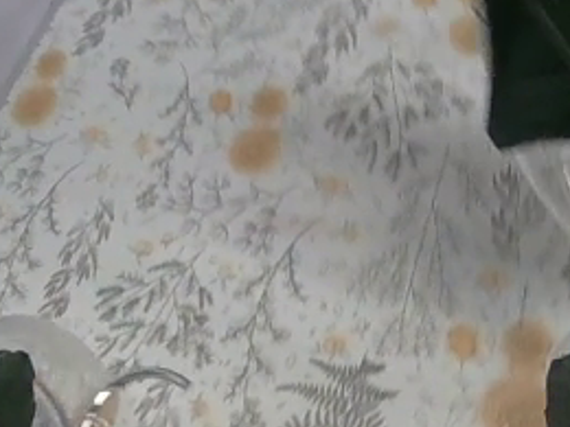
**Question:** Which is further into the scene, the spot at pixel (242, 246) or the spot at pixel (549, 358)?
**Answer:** The spot at pixel (242, 246)

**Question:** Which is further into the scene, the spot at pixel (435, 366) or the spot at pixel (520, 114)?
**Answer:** The spot at pixel (435, 366)

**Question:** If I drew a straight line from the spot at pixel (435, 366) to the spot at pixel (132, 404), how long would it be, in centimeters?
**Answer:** About 20.1 centimetres

